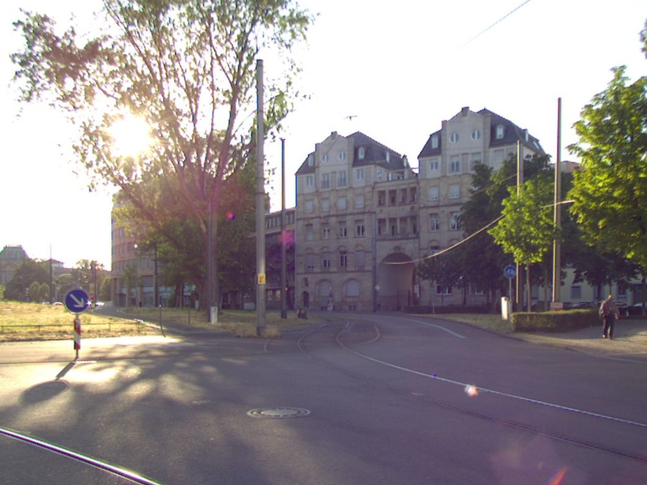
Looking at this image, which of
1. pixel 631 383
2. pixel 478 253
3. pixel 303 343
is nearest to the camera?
pixel 631 383

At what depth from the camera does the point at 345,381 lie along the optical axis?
441 inches

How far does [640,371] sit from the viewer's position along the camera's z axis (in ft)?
42.3

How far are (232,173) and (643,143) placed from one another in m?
25.9

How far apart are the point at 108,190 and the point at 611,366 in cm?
3523

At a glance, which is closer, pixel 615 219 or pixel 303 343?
pixel 303 343

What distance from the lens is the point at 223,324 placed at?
109 ft

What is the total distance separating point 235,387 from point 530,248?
24.0 meters

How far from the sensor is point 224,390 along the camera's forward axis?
974cm

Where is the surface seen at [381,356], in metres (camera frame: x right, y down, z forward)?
(1.50, 2.86, 16.66)

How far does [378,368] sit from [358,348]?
238 inches

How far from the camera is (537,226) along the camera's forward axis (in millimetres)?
32795

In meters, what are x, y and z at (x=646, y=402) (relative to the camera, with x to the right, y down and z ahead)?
(4.41, 2.13, 8.77)

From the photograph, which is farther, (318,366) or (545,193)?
(545,193)

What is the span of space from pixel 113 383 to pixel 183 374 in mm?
1716

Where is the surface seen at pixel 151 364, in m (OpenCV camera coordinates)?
(-3.74, 2.59, 14.10)

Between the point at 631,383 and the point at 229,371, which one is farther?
the point at 229,371

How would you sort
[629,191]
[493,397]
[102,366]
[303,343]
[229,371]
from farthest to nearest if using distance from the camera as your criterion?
1. [629,191]
2. [303,343]
3. [102,366]
4. [229,371]
5. [493,397]

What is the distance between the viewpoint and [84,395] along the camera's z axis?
9.47m

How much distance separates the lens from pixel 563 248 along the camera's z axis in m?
38.1

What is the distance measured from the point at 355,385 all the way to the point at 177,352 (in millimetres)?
8098

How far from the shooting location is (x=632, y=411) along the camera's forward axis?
8.21m

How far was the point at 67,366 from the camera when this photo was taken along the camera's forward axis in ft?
44.4
